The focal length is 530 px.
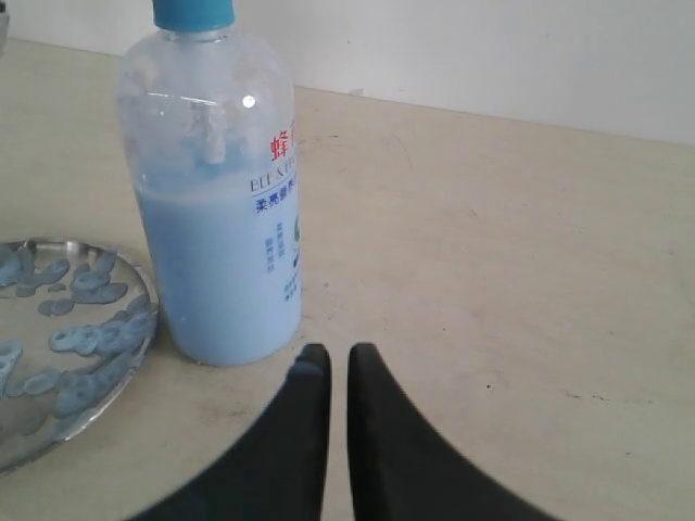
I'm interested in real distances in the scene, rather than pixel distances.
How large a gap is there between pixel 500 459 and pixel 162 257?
20.1cm

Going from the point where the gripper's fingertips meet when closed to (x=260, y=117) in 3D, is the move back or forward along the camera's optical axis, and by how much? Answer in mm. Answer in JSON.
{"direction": "forward", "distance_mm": 123}

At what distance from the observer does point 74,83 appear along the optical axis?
0.68 meters

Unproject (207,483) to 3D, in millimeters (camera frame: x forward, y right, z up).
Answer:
(65, -17, -30)

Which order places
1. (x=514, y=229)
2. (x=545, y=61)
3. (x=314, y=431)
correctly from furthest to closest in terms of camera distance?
1. (x=545, y=61)
2. (x=514, y=229)
3. (x=314, y=431)

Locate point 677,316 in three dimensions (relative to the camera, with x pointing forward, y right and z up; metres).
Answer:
(0.354, 0.217, -0.051)

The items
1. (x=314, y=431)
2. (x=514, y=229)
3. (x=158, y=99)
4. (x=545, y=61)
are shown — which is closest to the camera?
(x=314, y=431)

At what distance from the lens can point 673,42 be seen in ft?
1.62

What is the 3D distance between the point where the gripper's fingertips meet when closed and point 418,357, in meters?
0.21

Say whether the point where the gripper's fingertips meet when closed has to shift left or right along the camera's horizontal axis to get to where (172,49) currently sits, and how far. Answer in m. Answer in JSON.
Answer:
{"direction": "left", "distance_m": 0.075}

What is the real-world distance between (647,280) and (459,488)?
37.4 centimetres

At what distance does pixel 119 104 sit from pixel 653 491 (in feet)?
1.02

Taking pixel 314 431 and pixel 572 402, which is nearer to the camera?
pixel 314 431

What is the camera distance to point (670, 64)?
50.7 cm

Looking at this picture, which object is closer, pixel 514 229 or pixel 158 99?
pixel 158 99

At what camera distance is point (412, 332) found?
0.34 meters

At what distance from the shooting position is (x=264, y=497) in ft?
0.20

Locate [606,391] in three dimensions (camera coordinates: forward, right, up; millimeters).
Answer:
(305, 147, -86)

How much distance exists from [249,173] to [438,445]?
0.19 metres

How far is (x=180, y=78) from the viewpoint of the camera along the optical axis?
0.765 feet

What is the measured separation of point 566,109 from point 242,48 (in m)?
0.43

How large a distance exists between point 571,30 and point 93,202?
0.47 metres

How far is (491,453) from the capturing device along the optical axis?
0.27 meters

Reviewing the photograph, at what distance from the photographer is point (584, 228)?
0.43 m

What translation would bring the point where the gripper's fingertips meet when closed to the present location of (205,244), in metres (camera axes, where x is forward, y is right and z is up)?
(0.144, -0.069, 0.029)

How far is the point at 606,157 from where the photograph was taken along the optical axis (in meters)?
0.53

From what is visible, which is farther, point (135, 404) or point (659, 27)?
point (659, 27)
